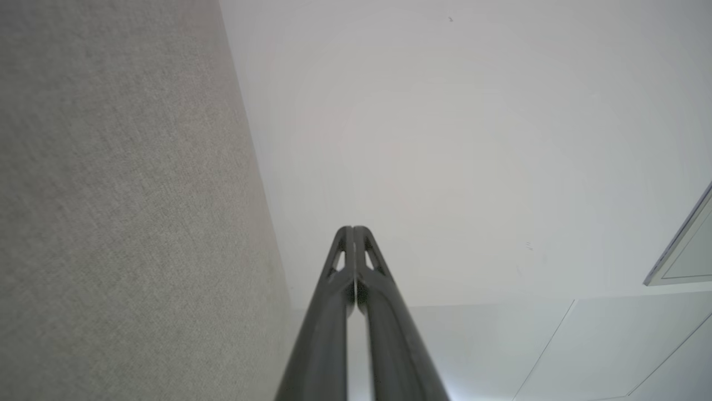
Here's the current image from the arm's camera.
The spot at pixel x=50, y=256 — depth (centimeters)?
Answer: 12.6 cm
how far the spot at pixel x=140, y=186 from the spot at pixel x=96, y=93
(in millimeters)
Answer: 61 mm
